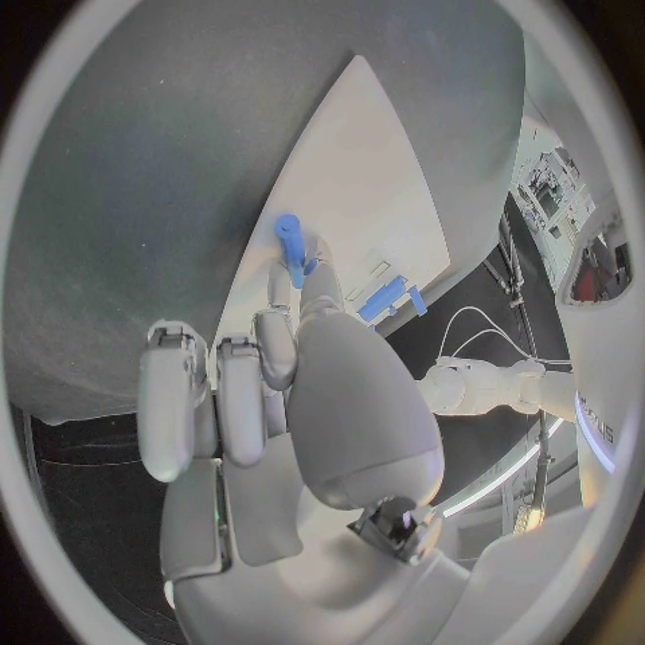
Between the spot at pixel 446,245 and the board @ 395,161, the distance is 20.8 cm.
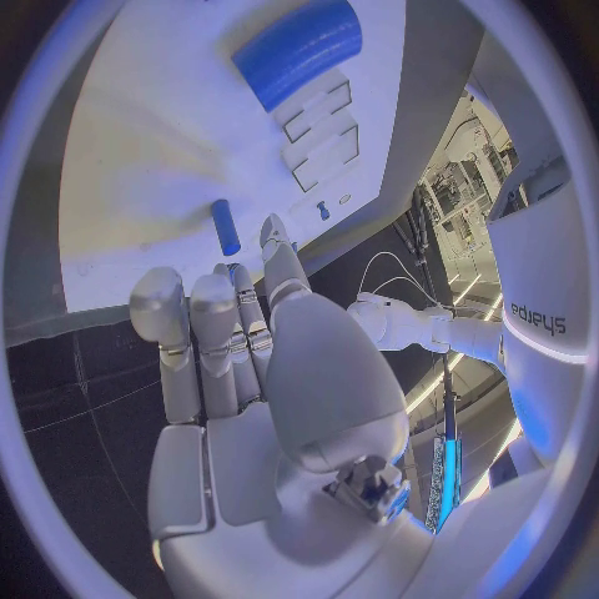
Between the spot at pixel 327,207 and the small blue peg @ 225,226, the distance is 18.2 cm.
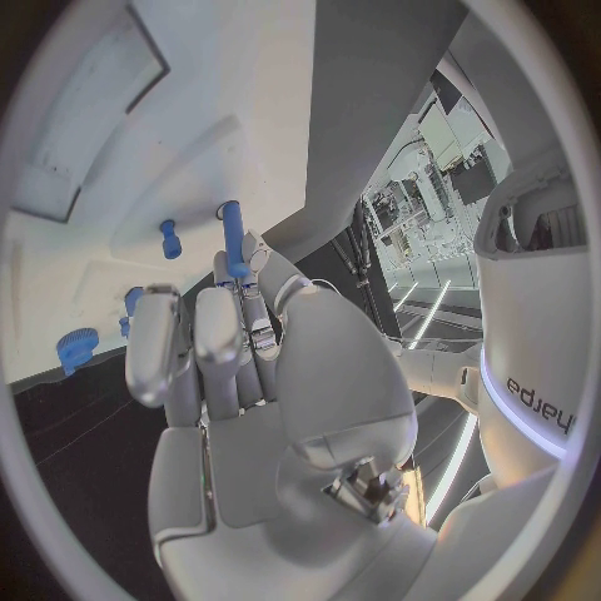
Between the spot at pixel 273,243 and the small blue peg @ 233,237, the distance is 18.7 cm.
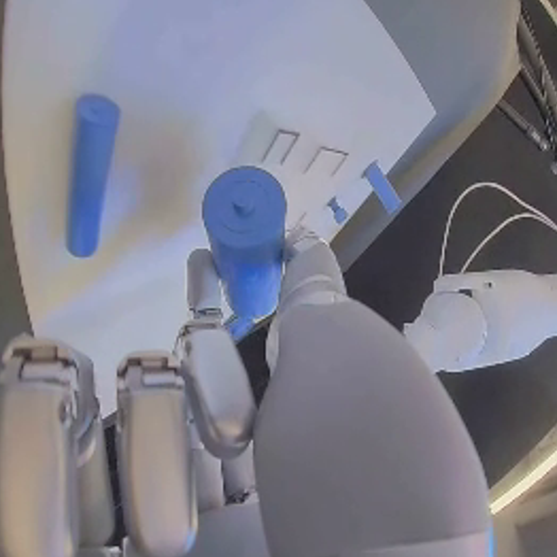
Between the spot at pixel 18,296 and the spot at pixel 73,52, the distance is 9.5 cm.
